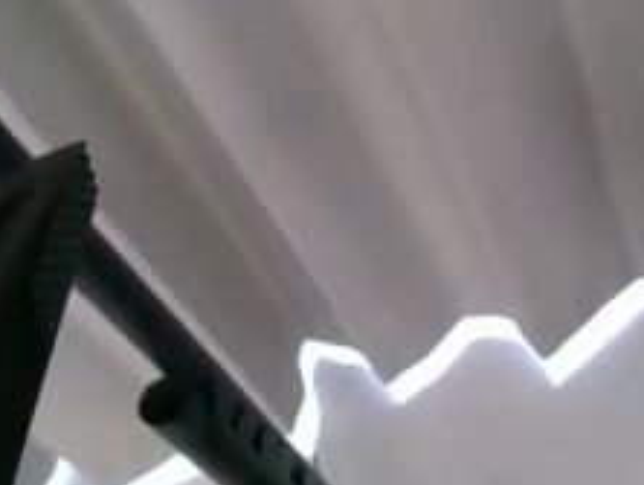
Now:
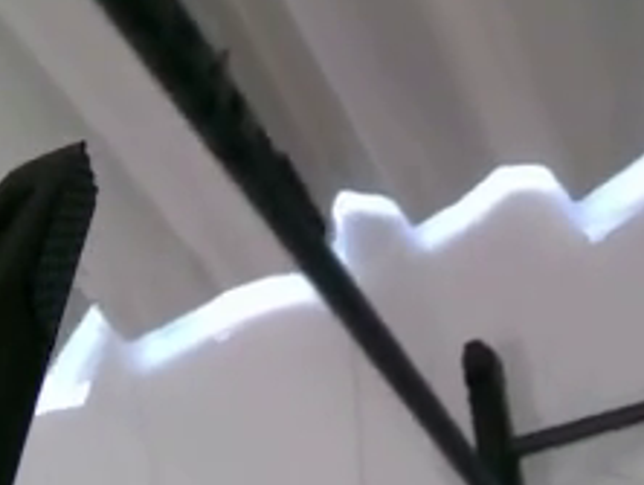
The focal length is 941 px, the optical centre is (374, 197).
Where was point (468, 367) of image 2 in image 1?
out of view
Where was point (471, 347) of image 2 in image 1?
out of view
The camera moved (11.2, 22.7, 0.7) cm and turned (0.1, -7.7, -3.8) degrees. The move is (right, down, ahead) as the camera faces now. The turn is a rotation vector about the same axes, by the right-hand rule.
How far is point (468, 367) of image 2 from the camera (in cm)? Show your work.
Same point in image 1: out of view, so can't triangulate
Depth: about 97.8 cm
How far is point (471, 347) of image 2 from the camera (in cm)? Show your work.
Same point in image 1: out of view, so can't triangulate
Depth: about 99.4 cm
